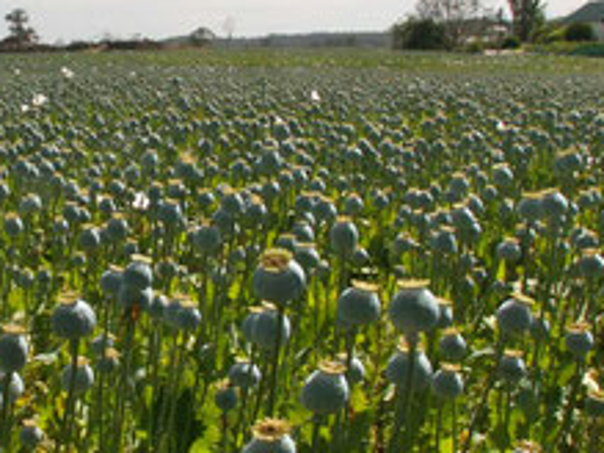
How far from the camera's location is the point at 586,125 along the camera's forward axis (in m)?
13.6

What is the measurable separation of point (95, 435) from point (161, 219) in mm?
1105

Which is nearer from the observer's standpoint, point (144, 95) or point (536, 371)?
point (536, 371)

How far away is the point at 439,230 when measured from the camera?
5083 mm

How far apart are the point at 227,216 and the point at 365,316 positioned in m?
2.11

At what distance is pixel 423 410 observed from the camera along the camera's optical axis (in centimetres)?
385

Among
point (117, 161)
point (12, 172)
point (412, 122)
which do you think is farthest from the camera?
point (412, 122)

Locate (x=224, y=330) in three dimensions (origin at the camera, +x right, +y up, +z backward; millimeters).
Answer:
(-333, -443, -5047)

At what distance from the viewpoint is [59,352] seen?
4.63 m

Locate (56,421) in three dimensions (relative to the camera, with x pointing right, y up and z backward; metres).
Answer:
(-0.86, -0.68, -4.03)

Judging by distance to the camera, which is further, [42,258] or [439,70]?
[439,70]

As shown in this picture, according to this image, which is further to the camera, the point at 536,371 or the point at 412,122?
the point at 412,122

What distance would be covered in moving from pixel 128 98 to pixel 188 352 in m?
13.3

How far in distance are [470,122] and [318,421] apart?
38.6 ft

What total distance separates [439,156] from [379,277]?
3142 mm

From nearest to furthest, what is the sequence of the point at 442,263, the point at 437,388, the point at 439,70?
the point at 437,388
the point at 442,263
the point at 439,70

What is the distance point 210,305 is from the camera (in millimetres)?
4497

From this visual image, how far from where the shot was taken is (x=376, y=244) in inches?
305

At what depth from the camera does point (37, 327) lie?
5269 mm

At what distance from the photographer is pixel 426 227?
5939mm

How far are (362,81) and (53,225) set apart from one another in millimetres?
18561

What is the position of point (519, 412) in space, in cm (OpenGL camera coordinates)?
(75, -66, -430)

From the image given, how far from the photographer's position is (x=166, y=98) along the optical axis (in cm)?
1707
